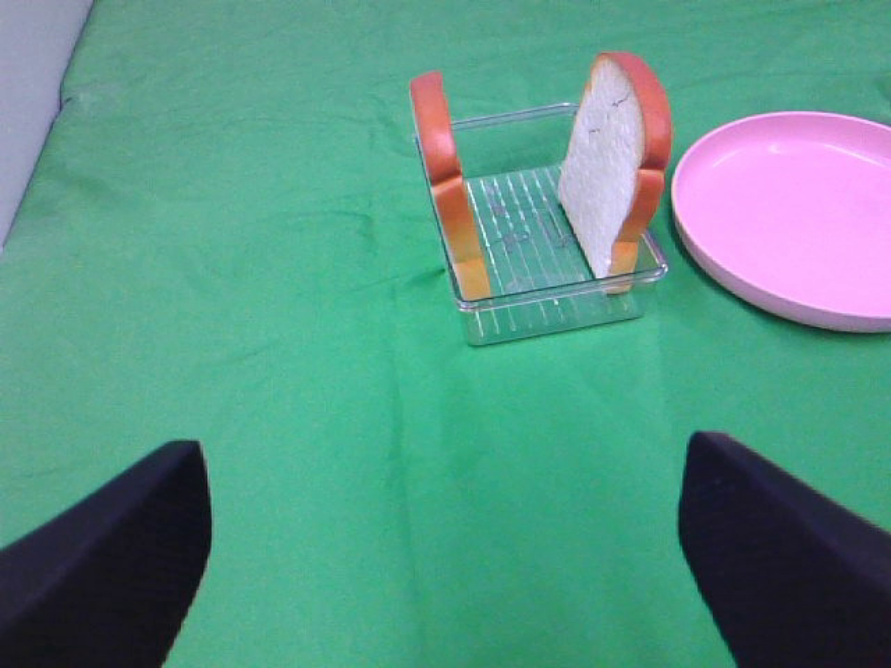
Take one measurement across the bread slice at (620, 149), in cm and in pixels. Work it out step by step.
Physical span ≈ 13.7 cm
Edges: (589, 264), (644, 62)
Span in pixels = √((644 − 589)² + (264 − 62)²) = 209 px
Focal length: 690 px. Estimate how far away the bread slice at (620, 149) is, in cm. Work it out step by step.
Distance from the camera = focal length × physical span / span in pixels = 690 × 13.7 / 209 = 45.2 cm
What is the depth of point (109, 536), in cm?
8.7
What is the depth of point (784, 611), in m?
0.090
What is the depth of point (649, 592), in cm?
34.4
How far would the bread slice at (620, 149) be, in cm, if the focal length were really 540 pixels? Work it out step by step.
Distance from the camera = focal length × physical span / span in pixels = 540 × 13.7 / 209 = 35.4 cm
